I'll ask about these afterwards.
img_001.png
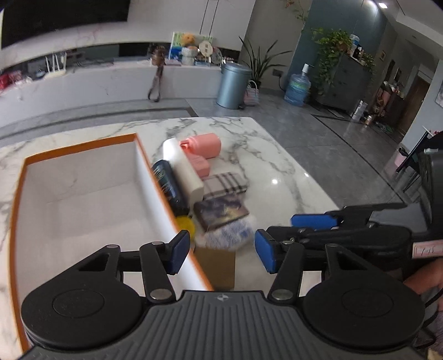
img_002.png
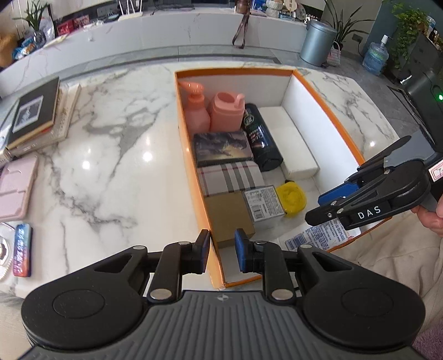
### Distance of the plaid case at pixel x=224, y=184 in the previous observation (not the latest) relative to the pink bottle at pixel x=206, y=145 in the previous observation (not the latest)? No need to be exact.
0.10m.

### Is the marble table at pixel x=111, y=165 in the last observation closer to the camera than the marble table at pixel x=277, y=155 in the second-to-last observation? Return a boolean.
True

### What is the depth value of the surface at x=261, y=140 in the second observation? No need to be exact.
0.32m.

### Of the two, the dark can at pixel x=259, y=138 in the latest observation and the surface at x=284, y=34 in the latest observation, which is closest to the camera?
The dark can at pixel x=259, y=138 in the latest observation.

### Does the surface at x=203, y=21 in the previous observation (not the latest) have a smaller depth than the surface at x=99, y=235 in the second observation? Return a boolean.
False

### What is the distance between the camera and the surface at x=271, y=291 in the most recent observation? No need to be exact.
0.06m.

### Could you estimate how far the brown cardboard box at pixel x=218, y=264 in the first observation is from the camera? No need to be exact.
0.25m.

